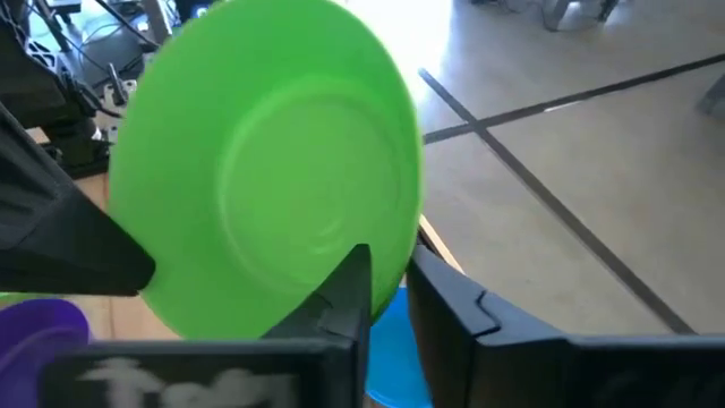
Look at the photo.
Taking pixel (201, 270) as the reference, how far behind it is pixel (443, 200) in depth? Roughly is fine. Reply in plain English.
Pixel (443, 200) is more remote from the camera than pixel (201, 270) by 1.5 meters.
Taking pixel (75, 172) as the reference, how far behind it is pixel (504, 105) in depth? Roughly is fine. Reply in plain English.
Pixel (504, 105) is more remote from the camera than pixel (75, 172) by 1.6 meters.
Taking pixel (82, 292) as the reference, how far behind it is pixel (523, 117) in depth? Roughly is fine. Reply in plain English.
Pixel (523, 117) is more remote from the camera than pixel (82, 292) by 2.0 meters.
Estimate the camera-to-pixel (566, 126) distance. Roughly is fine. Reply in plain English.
The camera sees pixel (566, 126) at a depth of 2.0 meters.
